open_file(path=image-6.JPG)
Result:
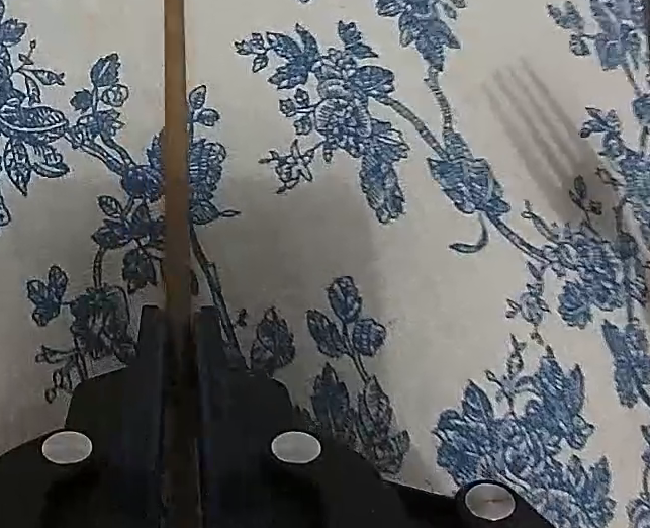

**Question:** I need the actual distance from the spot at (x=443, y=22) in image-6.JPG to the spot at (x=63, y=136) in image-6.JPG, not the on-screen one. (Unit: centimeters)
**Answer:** about 11.5 cm

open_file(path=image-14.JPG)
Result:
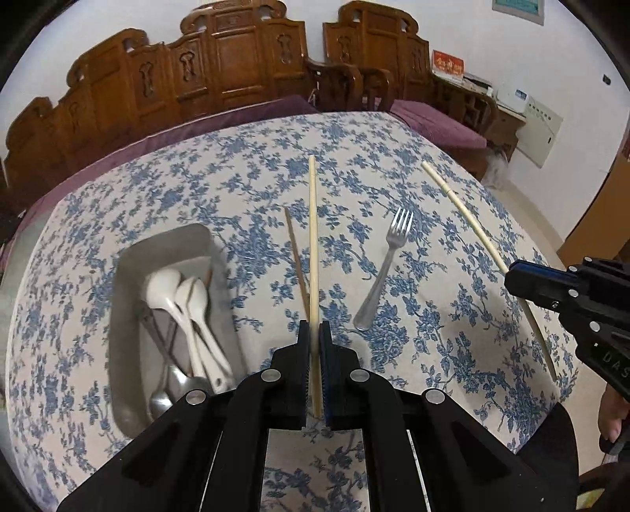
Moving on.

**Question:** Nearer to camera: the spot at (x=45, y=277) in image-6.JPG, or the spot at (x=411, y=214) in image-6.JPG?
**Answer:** the spot at (x=45, y=277) in image-6.JPG

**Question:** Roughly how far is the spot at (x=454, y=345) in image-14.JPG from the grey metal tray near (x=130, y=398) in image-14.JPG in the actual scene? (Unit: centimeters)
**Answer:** about 33.0 cm

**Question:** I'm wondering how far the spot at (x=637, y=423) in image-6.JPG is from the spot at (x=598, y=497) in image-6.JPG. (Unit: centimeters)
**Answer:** about 2.3 cm

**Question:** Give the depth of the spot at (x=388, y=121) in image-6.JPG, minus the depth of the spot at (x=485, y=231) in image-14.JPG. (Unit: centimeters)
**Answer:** -16.2 cm

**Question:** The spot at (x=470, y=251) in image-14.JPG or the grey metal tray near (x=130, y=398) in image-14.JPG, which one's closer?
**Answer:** the grey metal tray near (x=130, y=398) in image-14.JPG

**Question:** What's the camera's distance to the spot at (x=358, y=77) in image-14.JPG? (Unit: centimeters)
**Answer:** about 58.0 cm

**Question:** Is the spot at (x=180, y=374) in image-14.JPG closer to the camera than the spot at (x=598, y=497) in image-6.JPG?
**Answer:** no

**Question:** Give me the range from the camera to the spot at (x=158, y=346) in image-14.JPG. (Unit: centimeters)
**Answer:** about 20.8 cm

